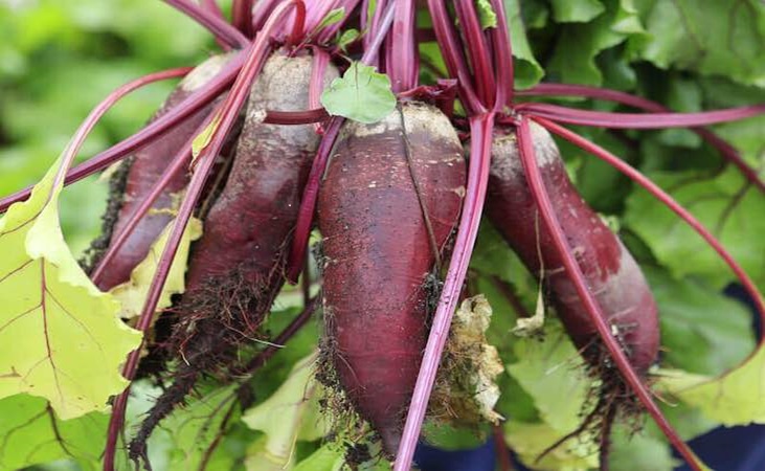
Q1. Find the depth of the wilted leaf @ (468, 368).
A1. About 66.1 centimetres

Q2. Length of the straight line joining the beetroot @ (384, 253) and the cylindrical beetroot root @ (244, 234)?
A2. About 7.3 centimetres

Q3. distance camera point (458, 173)
A3. About 65.9 centimetres

Q4. 100 centimetres — is the cylindrical beetroot root @ (244, 234) closer than that to the camera? Reply YES or NO.
A4. YES

